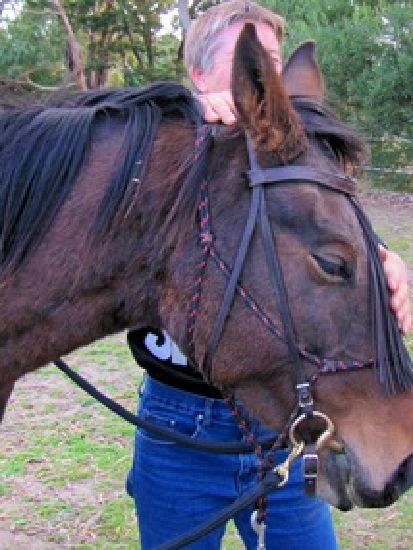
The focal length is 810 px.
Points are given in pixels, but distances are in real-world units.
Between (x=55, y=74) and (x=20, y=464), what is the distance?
23.0 meters

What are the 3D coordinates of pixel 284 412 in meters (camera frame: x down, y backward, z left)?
(0.29, -1.73, -0.17)

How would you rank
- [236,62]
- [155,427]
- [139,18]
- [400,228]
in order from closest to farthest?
[236,62] → [155,427] → [400,228] → [139,18]

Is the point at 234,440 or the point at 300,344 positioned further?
the point at 234,440

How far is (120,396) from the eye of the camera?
5.95 metres

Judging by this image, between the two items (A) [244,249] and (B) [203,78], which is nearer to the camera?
(A) [244,249]

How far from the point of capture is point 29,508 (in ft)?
14.1

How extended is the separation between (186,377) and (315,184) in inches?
28.1

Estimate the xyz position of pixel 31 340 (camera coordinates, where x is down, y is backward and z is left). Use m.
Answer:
(0.15, -1.86, 0.39)

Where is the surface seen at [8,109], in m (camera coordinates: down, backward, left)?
(-0.42, -2.04, 0.49)

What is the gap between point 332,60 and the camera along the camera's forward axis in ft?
57.7

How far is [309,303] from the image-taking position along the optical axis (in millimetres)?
1666

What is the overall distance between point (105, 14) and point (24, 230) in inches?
1286

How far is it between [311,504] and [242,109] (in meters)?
1.15

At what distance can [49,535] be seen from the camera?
13.2 ft

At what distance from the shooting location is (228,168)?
1755 millimetres

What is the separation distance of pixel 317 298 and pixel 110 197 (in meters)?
0.51

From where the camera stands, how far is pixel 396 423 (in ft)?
5.55

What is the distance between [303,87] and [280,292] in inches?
26.5

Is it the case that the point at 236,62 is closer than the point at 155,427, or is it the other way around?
the point at 236,62

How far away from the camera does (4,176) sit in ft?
6.02

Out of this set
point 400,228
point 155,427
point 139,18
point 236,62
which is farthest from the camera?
point 139,18

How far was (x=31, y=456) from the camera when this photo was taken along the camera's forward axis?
4.90 m
